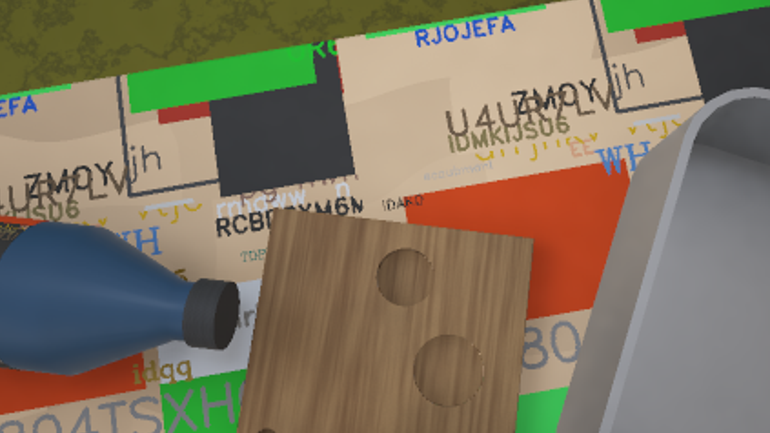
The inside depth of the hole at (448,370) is 4mm.
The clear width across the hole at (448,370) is 34mm.
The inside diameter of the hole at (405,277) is 28mm.
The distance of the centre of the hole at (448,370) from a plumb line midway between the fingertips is 27mm.
